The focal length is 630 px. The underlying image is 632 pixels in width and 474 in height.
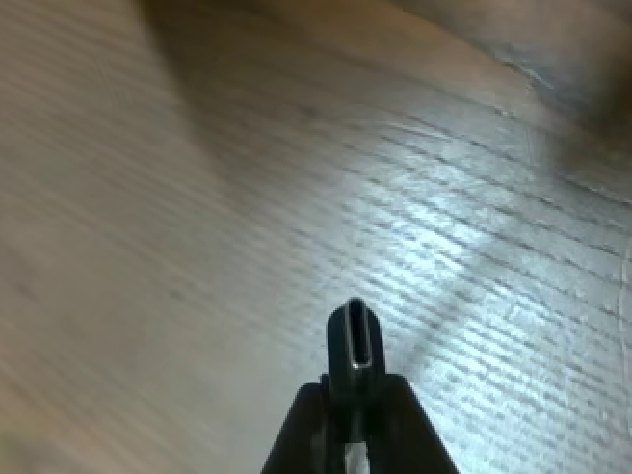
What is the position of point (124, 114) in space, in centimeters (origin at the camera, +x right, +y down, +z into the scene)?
(-5.4, -3.5, 17.7)

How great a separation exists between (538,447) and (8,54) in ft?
0.613

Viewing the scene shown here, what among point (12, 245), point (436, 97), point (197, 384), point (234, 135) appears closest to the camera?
point (436, 97)

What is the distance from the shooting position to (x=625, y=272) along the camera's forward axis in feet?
0.397

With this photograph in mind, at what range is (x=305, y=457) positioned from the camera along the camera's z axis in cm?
7.4

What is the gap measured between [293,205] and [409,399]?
80mm

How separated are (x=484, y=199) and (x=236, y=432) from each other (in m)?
0.114

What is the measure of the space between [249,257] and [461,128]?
0.231ft

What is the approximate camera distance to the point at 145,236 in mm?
189

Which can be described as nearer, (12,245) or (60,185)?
(60,185)

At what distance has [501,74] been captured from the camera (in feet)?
0.393

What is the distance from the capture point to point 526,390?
142 mm

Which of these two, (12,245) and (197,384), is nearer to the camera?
(197,384)

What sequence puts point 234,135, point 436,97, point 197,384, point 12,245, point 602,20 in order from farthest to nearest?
point 12,245, point 197,384, point 234,135, point 436,97, point 602,20

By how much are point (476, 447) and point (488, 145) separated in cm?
7.6

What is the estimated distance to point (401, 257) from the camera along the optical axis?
0.146 metres

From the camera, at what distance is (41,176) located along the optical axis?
20.5cm

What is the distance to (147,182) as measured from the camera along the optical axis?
18.1 cm

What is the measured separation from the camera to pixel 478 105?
12.4cm

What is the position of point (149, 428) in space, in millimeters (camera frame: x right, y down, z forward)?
(-58, 66, 223)

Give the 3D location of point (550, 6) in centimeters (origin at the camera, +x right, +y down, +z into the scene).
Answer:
(4.3, -4.2, 11.1)

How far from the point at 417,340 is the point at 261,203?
0.171ft

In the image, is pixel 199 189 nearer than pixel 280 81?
No
